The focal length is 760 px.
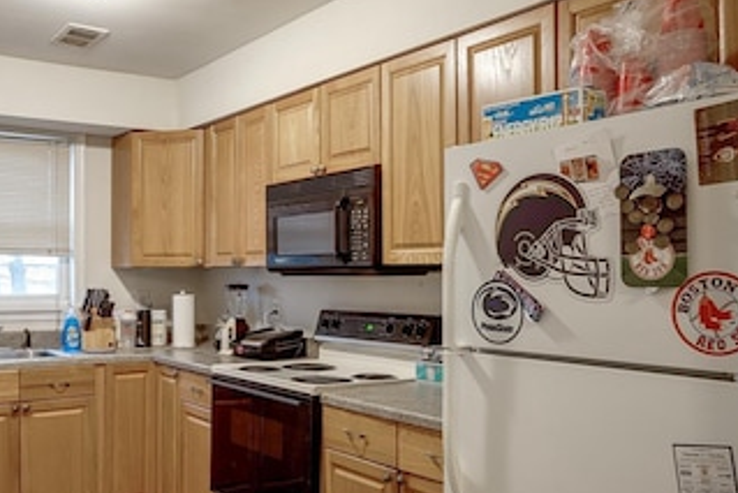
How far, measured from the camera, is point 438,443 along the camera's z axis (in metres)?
2.27

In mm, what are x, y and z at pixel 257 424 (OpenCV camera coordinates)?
(-454, 724, 3028)

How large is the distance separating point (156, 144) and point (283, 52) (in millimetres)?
1119

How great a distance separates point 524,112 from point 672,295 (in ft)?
1.99

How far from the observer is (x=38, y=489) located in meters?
3.48

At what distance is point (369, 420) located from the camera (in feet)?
8.28

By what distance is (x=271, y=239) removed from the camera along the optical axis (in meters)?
3.57

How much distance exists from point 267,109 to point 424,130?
3.71 ft

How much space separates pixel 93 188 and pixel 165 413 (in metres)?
1.54

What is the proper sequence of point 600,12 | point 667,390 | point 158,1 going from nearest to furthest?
point 667,390, point 600,12, point 158,1

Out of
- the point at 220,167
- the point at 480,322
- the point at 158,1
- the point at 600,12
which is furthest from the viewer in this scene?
the point at 220,167

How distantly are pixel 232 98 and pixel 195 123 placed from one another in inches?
16.9

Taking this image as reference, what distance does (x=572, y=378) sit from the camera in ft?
5.68

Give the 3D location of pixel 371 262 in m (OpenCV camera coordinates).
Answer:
(0.00, 0.07, 3.03)

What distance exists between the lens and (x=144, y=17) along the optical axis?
135 inches

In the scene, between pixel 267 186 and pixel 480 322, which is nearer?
pixel 480 322

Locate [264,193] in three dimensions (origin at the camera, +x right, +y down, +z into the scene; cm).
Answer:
(-52, -26, 369)

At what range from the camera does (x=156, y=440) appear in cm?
385

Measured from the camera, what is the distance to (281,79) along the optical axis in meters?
3.62

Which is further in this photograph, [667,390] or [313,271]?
[313,271]

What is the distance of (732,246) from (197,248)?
3158 millimetres

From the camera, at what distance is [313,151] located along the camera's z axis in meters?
3.38
